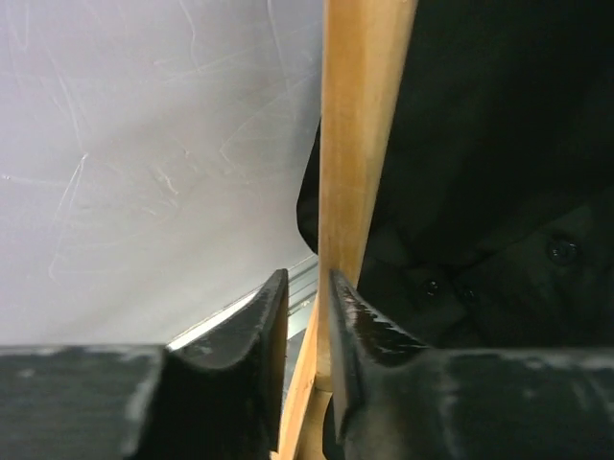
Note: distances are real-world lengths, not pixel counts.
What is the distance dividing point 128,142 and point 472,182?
19.4cm

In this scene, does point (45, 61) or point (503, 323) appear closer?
point (45, 61)

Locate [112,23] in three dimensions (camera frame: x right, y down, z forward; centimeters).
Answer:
(-8.8, -9.1, 16.3)

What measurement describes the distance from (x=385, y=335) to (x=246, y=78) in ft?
0.62

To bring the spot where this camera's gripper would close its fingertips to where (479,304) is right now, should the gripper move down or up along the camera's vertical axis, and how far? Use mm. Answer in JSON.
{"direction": "down", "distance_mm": 28}

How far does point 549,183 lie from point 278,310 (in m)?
0.14

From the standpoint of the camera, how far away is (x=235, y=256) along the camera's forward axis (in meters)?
0.35

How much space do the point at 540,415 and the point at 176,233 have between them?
0.923 ft

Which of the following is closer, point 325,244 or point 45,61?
point 325,244

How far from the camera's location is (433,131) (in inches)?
8.45

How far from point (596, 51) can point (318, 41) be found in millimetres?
148

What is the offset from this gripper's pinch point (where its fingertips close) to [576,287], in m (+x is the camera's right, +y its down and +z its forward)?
(0.120, 0.007, 0.016)

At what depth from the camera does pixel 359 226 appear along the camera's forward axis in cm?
12.2

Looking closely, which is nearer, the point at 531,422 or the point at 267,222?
the point at 531,422

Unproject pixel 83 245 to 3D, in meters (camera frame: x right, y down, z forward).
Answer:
(-0.149, 0.011, 0.241)

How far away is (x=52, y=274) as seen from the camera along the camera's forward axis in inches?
9.55

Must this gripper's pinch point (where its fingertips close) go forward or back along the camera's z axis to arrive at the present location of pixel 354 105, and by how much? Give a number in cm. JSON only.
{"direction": "back", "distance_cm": 6.1}

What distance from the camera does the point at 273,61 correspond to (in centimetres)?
22.5

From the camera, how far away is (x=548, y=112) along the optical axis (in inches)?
6.40

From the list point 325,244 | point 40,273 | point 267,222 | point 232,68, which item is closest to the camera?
point 325,244

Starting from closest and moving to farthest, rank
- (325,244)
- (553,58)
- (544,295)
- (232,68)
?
(325,244) → (553,58) → (544,295) → (232,68)

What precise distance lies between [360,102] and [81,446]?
8.0 cm

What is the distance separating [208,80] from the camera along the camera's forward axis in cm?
20.9

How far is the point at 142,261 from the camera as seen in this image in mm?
284

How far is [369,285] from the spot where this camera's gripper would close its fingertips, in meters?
0.13

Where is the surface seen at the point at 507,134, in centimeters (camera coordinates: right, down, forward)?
(9.6, -4.6, 18.2)

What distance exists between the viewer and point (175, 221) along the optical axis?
274 mm
